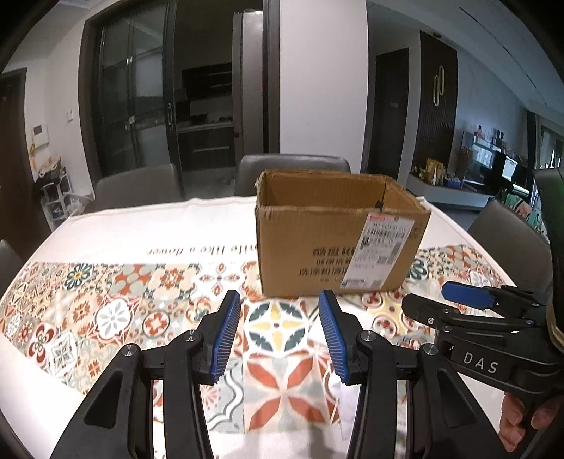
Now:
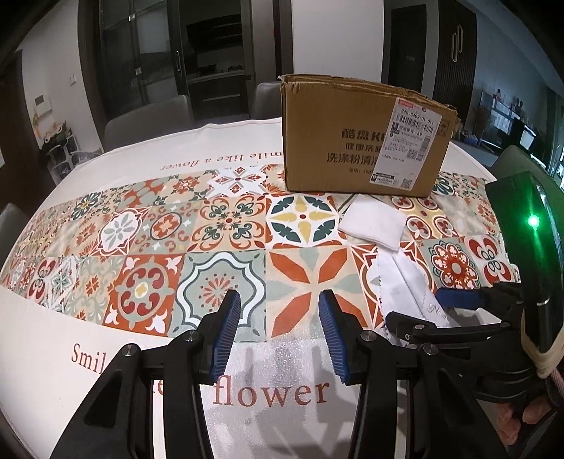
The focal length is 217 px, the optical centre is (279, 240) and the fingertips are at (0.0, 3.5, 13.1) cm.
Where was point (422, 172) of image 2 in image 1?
[392, 271]
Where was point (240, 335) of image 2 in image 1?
[224, 427]
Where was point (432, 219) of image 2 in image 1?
[399, 314]
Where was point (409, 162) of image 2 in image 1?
[379, 267]
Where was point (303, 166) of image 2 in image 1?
[277, 279]
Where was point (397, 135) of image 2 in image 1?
[368, 246]
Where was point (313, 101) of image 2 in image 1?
[285, 226]
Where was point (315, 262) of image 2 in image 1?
[284, 371]
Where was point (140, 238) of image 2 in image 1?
[134, 331]
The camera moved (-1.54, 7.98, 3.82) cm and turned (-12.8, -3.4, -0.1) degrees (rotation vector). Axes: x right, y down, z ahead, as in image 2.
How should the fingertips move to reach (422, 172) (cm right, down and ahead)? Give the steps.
Match in image 1: (392, 271)
Lens distortion: too large to triangulate
Estimated depth ≈ 24.9 cm
Right of the camera ≈ 20.3 cm
Down from the camera ≈ -9.7 cm
Offset = (right, down, depth) − fingertips = (20.3, -9.7, 24.9) − (0.0, 3.5, 13.1) = (20.3, -13.2, 11.8) cm
Between the fingers? no
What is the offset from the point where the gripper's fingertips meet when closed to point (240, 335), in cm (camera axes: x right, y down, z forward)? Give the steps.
Match in image 1: (224, 427)
Lens distortion: too large to triangulate
Estimated depth ≈ 16.7 cm
Right of the camera ≈ -3.3 cm
Down from the camera ≈ 7.9 cm
Offset = (right, down, depth) − fingertips = (-3.3, 7.9, 16.7) − (0.0, 3.5, 13.1) = (-3.3, 4.4, 3.6) cm
Between the fingers? no
